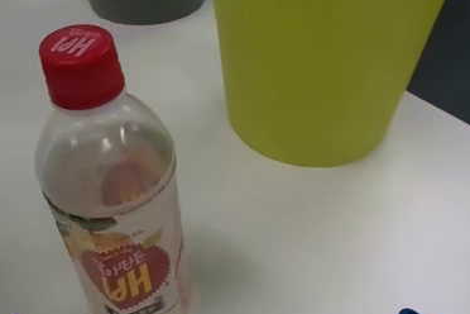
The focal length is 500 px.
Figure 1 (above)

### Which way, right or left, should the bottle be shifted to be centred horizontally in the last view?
Right.

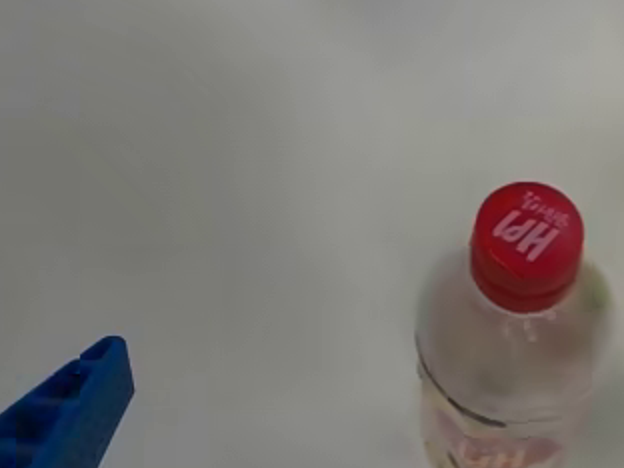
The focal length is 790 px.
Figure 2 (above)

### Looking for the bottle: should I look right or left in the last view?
Right.

